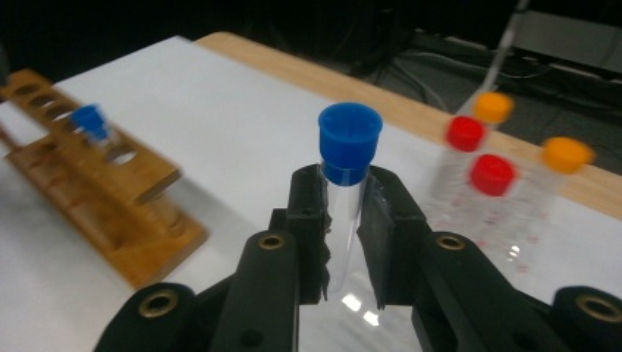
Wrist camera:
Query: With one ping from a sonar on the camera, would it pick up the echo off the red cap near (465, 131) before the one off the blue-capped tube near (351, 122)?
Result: No.
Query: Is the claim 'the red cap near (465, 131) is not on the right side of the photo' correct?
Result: No.
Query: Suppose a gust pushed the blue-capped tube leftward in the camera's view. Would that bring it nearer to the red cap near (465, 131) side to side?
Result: No.
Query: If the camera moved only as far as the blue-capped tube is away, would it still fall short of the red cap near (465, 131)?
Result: Yes.
